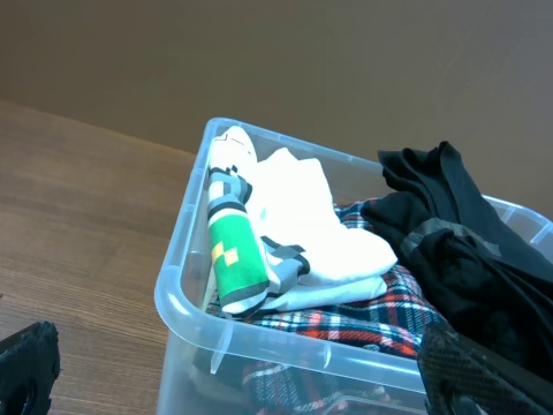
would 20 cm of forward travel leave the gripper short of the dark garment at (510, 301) no
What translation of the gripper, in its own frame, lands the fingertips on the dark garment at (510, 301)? 6.7 in to the right / 3.2 in down / 4.4 in forward
